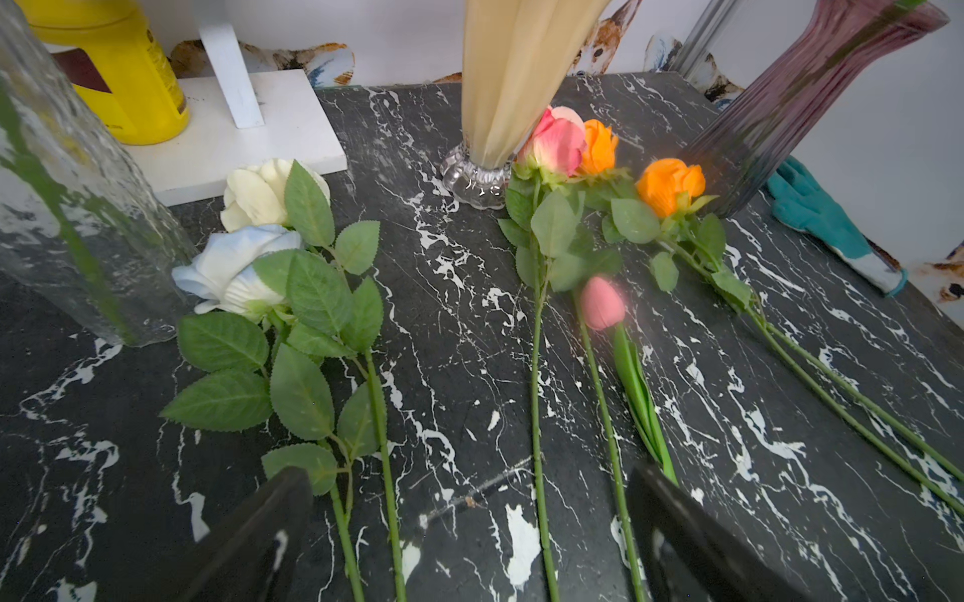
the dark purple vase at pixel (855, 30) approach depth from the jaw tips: 27.9 centimetres
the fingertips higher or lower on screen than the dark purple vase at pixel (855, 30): Lower
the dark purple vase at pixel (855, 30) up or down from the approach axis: Up
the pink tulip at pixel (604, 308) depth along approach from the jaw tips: 19.3 centimetres
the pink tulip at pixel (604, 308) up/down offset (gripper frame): Down: 5.4 centimetres
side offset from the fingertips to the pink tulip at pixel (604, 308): Right: 11.5 centimetres
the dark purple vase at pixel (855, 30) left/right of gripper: Right
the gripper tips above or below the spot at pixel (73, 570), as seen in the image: Above
